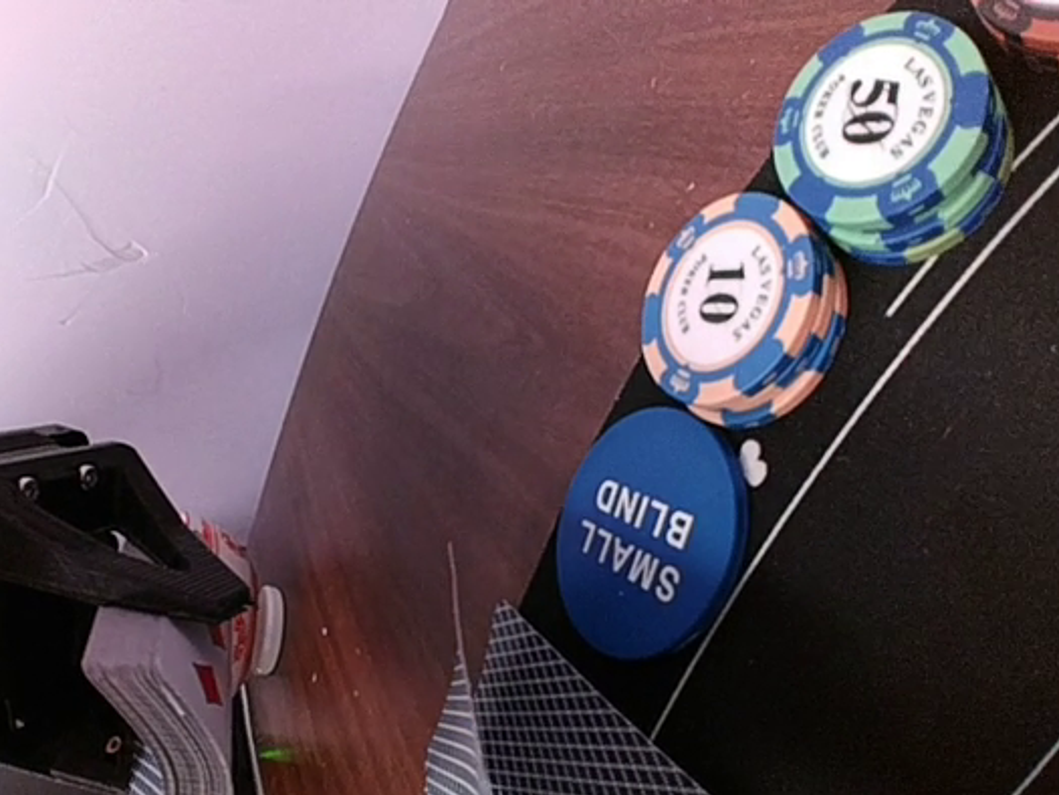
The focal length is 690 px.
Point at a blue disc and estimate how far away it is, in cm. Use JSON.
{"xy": [652, 529], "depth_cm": 12.2}
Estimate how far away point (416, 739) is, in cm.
19.8
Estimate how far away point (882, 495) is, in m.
0.087
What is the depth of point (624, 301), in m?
0.154
